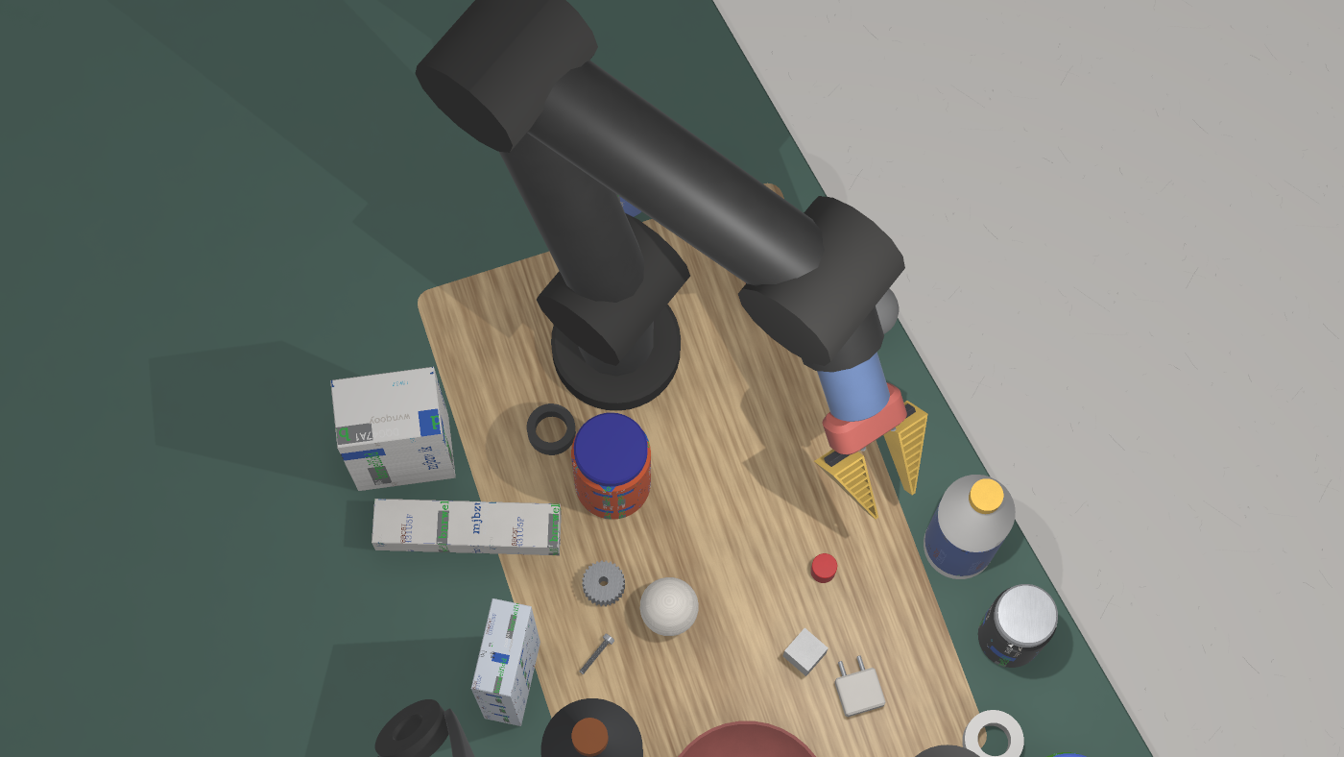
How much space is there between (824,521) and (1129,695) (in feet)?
2.685

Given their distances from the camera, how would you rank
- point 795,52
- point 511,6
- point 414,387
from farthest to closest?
point 795,52 > point 414,387 > point 511,6

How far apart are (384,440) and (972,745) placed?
0.630 metres

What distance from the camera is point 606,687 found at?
224.6 centimetres

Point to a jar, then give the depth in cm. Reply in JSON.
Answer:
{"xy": [1018, 625], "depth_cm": 215.4}

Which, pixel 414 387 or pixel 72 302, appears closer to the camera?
pixel 414 387

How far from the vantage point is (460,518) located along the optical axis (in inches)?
88.88

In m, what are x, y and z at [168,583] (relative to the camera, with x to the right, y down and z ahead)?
(-0.494, 0.201, 2.272)

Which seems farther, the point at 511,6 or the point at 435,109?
the point at 435,109

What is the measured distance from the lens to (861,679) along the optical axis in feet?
7.331

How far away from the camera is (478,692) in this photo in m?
2.078

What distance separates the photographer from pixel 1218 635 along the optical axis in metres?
2.965

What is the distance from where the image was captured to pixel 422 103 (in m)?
2.424

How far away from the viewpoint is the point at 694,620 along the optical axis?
2.233 meters

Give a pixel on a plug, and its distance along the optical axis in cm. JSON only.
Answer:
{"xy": [859, 690], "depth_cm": 223.2}

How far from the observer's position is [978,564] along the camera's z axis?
7.288ft

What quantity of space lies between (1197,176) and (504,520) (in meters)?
1.318

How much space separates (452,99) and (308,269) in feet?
1.964

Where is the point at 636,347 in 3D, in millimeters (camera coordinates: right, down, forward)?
(-35, -30, 2234)
